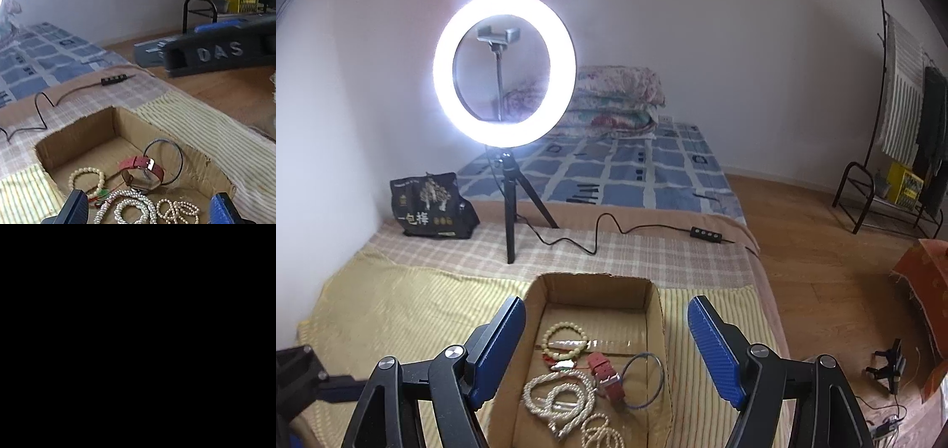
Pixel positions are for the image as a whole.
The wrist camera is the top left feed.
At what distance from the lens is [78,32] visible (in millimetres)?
1738

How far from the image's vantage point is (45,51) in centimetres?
100.0

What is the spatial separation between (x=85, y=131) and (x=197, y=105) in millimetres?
254

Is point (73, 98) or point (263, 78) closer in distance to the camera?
point (73, 98)

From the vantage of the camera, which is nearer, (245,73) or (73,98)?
(73,98)

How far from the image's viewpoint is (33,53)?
0.973 m

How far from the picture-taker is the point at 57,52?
3.180 ft

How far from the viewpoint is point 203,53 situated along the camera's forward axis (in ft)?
0.364

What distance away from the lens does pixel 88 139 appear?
1.403ft

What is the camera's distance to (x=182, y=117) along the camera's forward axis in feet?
1.668

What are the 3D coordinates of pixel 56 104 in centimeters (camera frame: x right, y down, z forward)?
(-19.7, -2.1, 58.3)

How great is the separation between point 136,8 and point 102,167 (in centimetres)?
178.7

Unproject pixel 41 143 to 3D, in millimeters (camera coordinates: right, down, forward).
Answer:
(-151, 48, 368)

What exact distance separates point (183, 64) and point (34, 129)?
0.454 metres

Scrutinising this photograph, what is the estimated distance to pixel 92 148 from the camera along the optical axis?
1.427 ft

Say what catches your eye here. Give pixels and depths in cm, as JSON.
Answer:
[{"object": "shallow brown cardboard tray", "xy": [221, 186], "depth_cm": 31.2}]

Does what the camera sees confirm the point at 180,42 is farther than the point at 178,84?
No

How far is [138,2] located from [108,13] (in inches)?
10.86
